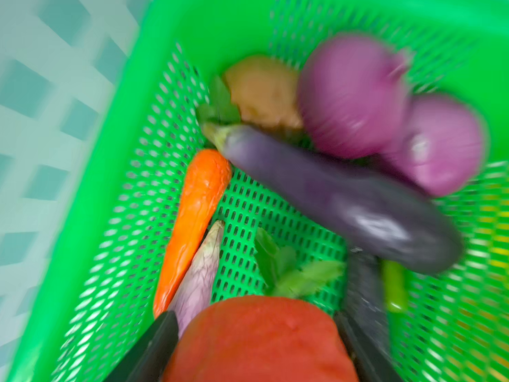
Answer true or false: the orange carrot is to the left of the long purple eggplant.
true
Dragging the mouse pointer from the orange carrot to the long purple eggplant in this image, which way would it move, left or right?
right
